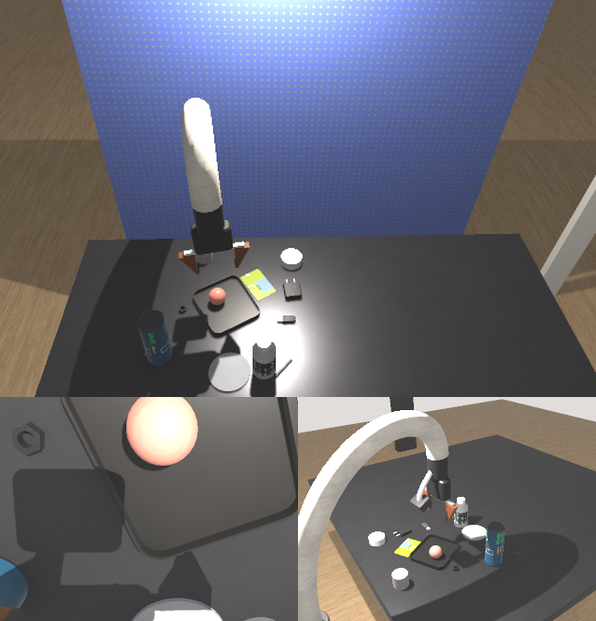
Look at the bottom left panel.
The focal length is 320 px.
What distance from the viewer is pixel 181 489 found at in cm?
21.7

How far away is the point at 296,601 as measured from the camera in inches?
10.05

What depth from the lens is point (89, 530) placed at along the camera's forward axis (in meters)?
0.237

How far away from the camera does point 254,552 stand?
238 millimetres

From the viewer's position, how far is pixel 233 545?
23.6cm

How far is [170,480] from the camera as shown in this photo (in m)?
0.215

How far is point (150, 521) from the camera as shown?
22.8cm

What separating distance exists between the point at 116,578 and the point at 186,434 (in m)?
0.136

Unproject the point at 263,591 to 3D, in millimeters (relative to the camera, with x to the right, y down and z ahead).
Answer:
(96, 69, 253)

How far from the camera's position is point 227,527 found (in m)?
0.226

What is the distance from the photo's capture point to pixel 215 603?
26.0 centimetres

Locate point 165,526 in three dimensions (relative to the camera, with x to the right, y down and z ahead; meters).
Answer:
(0.012, 0.013, 0.229)

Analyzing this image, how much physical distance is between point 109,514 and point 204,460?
0.077 metres

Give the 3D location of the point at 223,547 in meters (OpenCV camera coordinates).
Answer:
(0.057, 0.030, 0.237)
